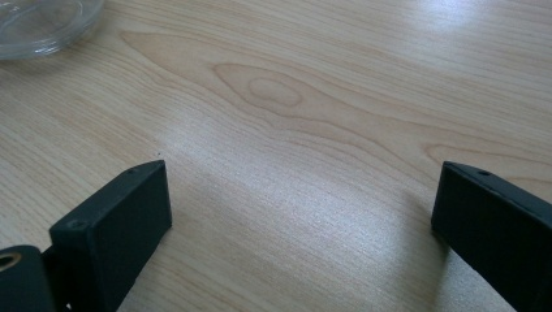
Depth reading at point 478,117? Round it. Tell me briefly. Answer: 12 cm or so.
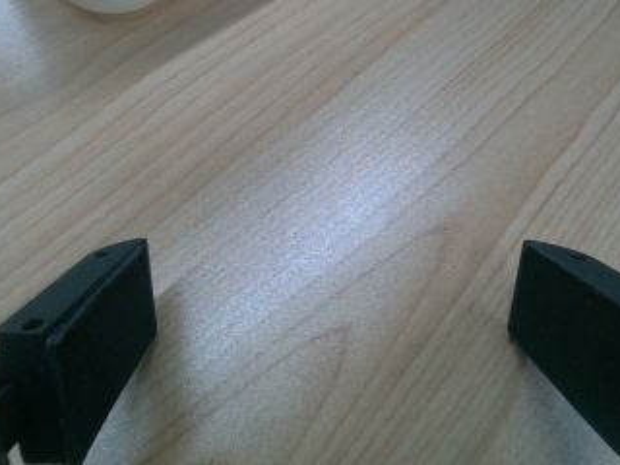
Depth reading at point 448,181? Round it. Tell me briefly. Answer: 12 cm or so.
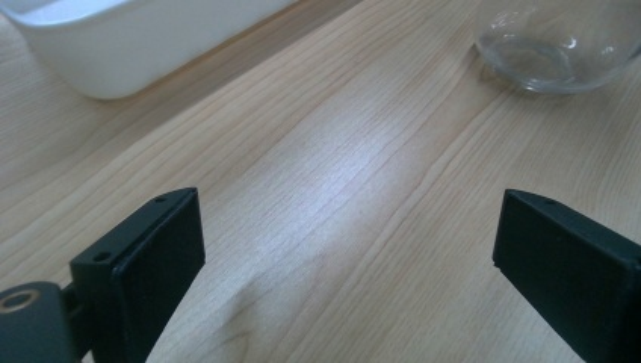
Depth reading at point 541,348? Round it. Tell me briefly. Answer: 12 cm or so.
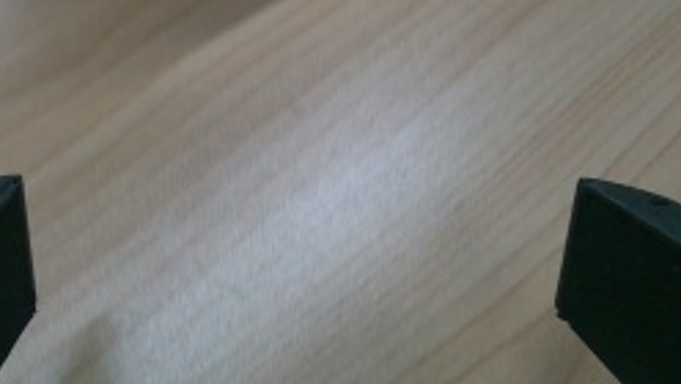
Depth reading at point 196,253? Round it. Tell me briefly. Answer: 13 cm or so.
